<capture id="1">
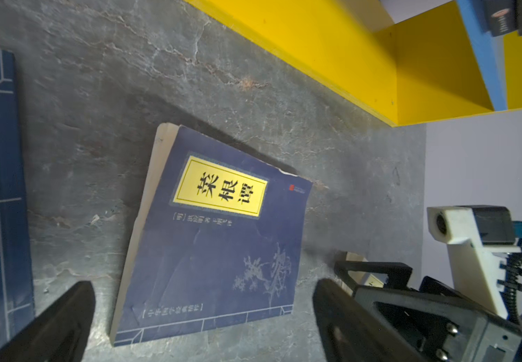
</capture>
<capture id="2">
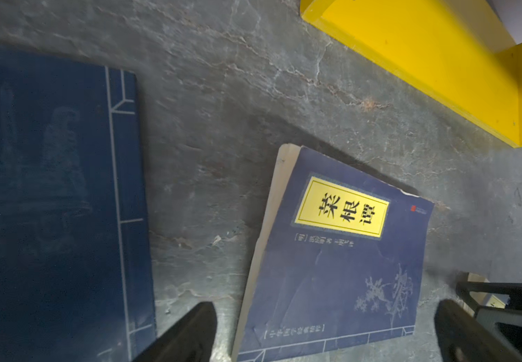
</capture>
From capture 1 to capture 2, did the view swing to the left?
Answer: yes
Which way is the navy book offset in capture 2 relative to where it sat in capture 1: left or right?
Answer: right
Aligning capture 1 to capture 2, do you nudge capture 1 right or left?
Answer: right
